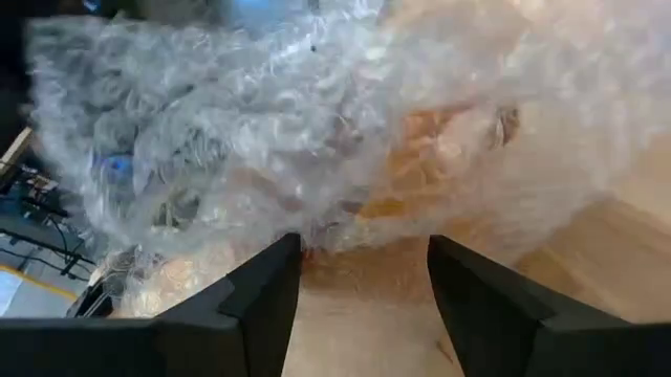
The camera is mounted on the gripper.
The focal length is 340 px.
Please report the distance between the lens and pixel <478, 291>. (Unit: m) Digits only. 0.077
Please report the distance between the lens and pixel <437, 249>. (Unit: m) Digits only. 0.100
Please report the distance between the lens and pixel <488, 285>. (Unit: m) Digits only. 0.073
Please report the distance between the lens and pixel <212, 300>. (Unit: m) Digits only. 0.064
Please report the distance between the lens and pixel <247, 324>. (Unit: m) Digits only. 0.060
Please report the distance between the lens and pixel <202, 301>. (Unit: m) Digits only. 0.064
